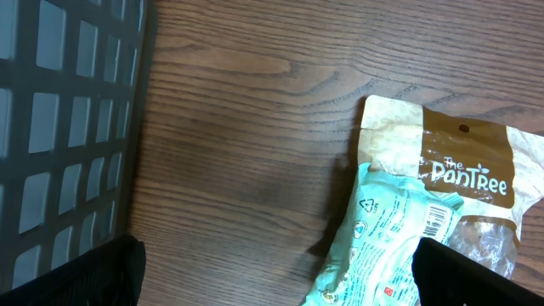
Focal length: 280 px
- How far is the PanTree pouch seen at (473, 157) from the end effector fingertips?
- 7.0 in, roughly.
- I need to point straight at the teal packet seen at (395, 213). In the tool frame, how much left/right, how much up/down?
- To center the teal packet seen at (395, 213) on the tool axis, the gripper moves 3.2 in to the right and 1.7 in down.
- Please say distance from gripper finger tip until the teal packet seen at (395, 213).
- The fingertips are 4.6 in from the teal packet seen at (395, 213).
